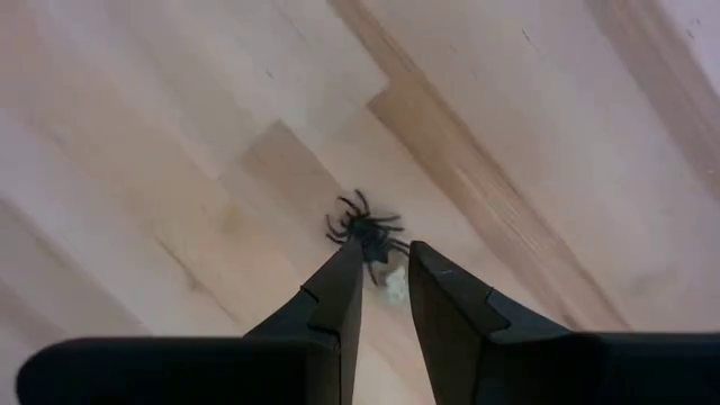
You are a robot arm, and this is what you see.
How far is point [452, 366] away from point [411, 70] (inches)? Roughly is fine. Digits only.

4

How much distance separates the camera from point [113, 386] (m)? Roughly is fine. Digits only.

0.03

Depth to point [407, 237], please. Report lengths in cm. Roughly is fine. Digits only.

16

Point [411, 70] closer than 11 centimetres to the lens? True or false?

false

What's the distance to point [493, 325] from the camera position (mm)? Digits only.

62

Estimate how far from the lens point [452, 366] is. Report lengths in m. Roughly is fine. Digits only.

0.07

